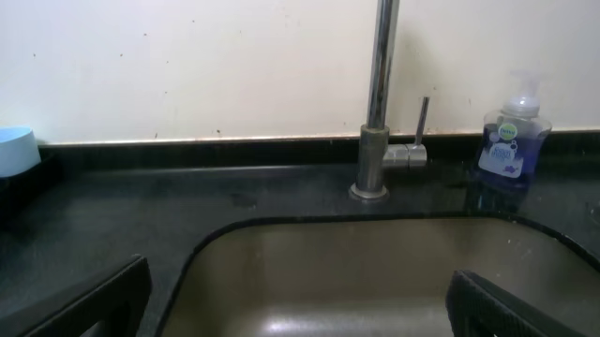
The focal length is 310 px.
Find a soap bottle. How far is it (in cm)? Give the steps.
Pixel: (516, 129)
Edge pixels: (494, 186), (535, 76)
Apparent span = √((535 − 494)² + (186 − 76)²) = 117 px
Physical span ≈ 15.6 cm
Distance = focal length × physical span / apparent span = 310 × 15.6 / 117 = 41.3 cm
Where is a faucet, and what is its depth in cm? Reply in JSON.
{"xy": [380, 155], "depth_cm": 38.3}
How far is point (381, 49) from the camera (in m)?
0.34
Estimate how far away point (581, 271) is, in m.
0.32
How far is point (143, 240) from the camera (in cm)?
35.8
